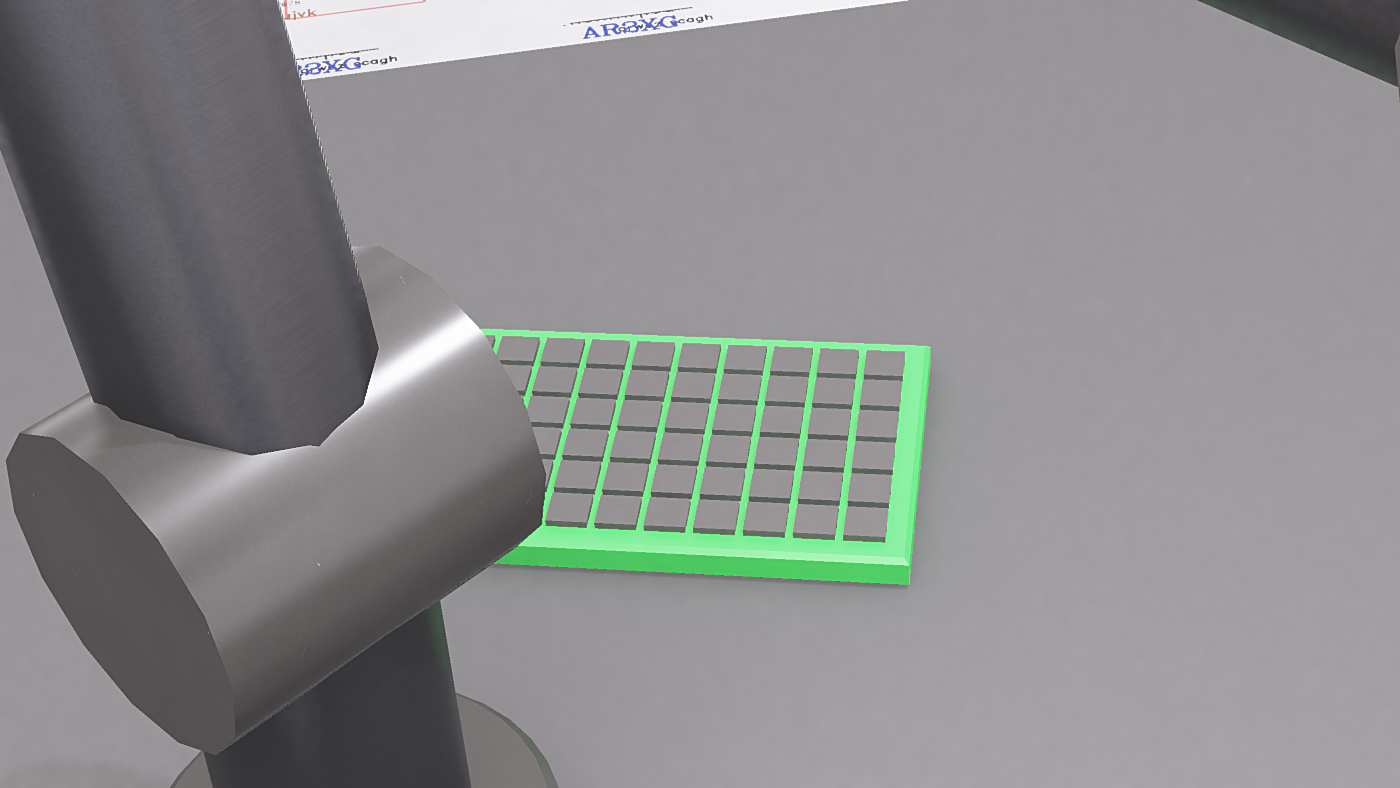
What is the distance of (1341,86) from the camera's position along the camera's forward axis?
1200mm

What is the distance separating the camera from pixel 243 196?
0.655 m

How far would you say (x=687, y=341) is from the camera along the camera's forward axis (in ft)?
3.468

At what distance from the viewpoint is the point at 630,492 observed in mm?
984

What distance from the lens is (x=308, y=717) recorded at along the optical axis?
0.746m

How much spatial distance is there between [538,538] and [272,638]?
0.942 feet

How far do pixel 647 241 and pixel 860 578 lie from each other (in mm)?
240

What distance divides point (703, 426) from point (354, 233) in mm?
229

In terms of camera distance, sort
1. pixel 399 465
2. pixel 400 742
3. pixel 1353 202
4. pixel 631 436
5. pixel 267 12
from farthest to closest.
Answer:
pixel 1353 202 > pixel 631 436 > pixel 400 742 > pixel 399 465 > pixel 267 12

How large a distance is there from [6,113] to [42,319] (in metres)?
0.487

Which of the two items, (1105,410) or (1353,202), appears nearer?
(1105,410)

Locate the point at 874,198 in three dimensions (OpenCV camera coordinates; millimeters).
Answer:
(79, -88, 1152)

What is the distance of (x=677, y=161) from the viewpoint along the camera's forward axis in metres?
1.183

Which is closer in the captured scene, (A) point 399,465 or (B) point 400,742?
(A) point 399,465

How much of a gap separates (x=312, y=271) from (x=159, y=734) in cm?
30.2

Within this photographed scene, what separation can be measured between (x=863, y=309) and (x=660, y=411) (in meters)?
0.119

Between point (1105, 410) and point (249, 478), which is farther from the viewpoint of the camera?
point (1105, 410)

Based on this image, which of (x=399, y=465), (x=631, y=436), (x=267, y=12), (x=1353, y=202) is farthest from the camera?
(x=1353, y=202)

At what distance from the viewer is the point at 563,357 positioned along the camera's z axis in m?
1.048

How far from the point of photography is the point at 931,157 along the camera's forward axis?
1174 millimetres

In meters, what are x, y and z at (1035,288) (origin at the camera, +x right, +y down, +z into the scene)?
(0.144, -0.045, 1.094)

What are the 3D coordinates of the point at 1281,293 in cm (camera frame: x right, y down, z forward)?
(24.7, -4.3, 108.2)

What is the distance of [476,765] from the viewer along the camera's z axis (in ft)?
2.804
